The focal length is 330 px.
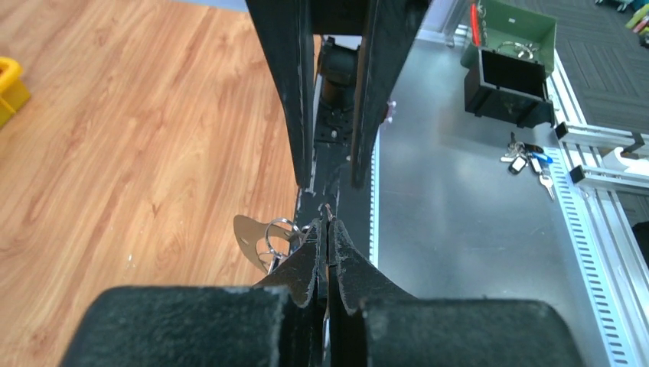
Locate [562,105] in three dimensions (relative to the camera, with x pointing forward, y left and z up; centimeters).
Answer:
(73.3, -52.0, 18.3)

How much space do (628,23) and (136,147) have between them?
145.42 inches

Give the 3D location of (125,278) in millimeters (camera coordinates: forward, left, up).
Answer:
(431, 270, -121)

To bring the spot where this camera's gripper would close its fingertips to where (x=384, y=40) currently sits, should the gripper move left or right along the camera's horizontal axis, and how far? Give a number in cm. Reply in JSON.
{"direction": "right", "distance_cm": 2.0}

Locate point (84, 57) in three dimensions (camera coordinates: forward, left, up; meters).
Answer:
(0.611, 0.459, 0.241)

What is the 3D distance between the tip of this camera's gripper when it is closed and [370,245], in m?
0.364

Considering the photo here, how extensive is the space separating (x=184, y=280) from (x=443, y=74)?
0.648m

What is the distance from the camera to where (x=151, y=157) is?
526 millimetres

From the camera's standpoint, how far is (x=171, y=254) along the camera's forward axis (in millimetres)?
455

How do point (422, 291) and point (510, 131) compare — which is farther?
point (510, 131)

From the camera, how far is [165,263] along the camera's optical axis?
449 millimetres

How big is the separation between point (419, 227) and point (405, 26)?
0.449 metres

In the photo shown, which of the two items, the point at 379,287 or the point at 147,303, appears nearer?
the point at 147,303

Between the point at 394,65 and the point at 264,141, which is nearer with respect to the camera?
the point at 394,65

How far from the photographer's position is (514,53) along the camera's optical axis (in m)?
0.788

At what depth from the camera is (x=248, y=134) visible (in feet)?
1.888

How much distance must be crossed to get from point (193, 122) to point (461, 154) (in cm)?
48.8

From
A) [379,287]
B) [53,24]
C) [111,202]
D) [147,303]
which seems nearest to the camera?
[147,303]

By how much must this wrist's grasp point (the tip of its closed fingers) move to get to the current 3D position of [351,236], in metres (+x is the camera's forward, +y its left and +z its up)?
(0.354, -0.033, -0.058)

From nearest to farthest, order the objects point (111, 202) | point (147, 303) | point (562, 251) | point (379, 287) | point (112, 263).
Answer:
point (147, 303) < point (379, 287) < point (112, 263) < point (111, 202) < point (562, 251)

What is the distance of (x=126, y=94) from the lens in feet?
1.911

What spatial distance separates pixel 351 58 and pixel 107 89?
435 millimetres

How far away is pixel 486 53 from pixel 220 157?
560mm

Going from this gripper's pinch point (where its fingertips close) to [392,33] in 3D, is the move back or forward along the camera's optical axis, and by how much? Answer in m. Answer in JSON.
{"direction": "back", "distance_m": 0.038}

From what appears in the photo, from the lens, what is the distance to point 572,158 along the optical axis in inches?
25.75

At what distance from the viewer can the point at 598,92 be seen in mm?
2154

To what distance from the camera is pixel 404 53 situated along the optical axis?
11.7cm
